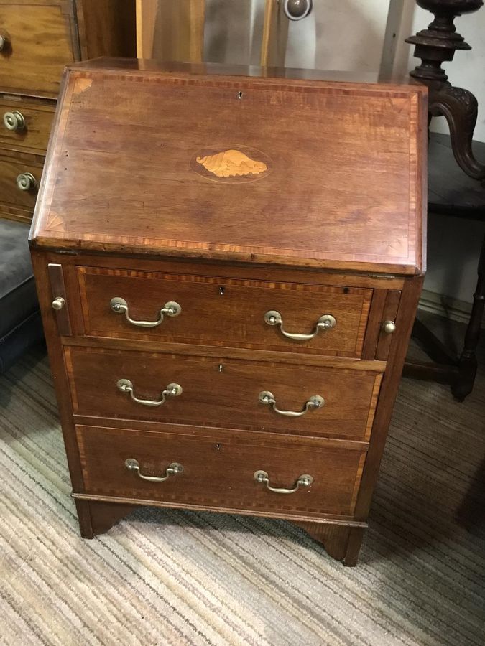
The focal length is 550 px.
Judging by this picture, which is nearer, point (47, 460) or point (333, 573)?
point (333, 573)

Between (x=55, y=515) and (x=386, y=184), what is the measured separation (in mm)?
1098

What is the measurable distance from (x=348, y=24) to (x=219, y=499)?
1.56m

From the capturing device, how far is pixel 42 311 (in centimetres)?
98

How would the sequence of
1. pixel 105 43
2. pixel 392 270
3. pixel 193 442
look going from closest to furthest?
1. pixel 392 270
2. pixel 193 442
3. pixel 105 43

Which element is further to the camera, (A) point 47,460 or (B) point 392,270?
(A) point 47,460

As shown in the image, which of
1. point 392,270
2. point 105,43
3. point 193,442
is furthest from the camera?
point 105,43

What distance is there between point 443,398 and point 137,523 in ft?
3.49

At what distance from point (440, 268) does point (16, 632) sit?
1.79 metres

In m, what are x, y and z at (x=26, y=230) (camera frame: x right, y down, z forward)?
(-0.65, -0.28, 1.66)

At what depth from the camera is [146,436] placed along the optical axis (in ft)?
3.72

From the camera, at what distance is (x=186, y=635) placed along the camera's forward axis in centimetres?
113

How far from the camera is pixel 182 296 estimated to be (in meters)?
0.93

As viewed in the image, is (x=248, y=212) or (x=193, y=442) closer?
(x=248, y=212)

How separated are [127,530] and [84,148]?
896mm

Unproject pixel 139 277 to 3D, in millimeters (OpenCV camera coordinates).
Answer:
(-174, -77, 920)

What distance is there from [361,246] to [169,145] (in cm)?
38

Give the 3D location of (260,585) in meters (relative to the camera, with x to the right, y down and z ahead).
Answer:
(0.04, 0.59, 1.23)

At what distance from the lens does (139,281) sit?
0.92 meters

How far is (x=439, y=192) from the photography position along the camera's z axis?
1541 mm

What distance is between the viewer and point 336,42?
186cm

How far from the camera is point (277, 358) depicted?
38.8 inches

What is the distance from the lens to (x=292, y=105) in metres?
0.97
